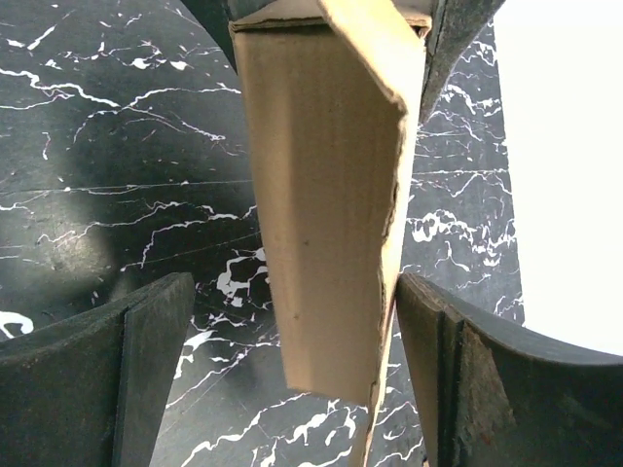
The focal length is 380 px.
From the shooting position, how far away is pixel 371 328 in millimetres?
136

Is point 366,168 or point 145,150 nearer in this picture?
point 366,168

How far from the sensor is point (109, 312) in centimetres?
10.1

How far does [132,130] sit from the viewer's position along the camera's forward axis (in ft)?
0.677

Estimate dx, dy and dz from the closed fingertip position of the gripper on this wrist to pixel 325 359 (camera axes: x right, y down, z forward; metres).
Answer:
(0.013, 0.032, 0.003)

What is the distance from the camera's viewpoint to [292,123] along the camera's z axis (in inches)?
4.19

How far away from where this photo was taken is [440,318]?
3.93 inches

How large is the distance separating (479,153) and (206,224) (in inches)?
12.90

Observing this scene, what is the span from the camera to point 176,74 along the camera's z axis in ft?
0.728

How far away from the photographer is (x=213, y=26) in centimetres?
11.1

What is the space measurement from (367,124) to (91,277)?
0.164 meters

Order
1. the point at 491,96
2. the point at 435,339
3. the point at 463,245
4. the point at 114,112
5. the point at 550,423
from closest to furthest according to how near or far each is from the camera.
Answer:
1. the point at 550,423
2. the point at 435,339
3. the point at 114,112
4. the point at 463,245
5. the point at 491,96

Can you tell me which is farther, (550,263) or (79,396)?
(550,263)

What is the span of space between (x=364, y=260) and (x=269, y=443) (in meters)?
0.186

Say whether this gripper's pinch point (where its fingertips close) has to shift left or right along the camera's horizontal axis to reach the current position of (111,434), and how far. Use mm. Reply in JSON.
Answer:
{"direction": "left", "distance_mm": 37}

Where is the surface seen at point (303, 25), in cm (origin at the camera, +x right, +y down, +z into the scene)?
(-0.2, -5.1, 9.3)

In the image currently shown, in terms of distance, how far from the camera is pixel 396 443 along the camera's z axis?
324mm

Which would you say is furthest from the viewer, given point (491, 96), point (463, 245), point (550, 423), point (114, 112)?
point (491, 96)

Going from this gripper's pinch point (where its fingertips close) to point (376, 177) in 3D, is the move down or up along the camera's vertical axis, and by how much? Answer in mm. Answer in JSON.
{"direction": "up", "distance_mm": 33}

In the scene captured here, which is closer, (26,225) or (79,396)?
(79,396)

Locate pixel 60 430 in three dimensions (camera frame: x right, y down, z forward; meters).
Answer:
(-0.046, 0.035, 0.069)

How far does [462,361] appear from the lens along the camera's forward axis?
0.087 m

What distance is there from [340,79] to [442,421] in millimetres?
93

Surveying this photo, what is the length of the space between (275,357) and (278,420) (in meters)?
0.043

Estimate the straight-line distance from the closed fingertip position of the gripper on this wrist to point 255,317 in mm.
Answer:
108

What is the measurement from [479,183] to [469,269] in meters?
0.097

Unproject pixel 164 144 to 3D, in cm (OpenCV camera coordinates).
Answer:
(-8.4, -5.3, 21.6)
